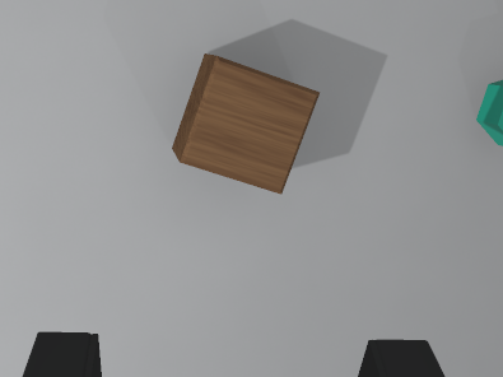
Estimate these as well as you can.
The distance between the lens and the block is 192 millimeters.
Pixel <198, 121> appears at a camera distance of 190 millimeters.
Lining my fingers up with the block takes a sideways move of 10 millimeters to the right.
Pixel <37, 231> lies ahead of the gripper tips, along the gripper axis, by 98 millimeters.
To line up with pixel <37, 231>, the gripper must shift left.
